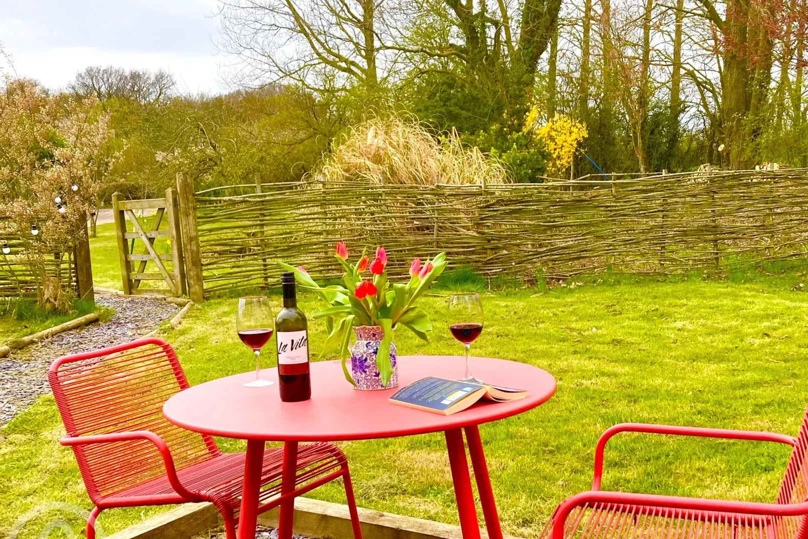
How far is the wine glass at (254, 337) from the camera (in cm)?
182.3
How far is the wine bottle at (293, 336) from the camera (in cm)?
168.3
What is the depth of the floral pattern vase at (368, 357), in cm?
180.3
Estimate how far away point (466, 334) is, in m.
1.783
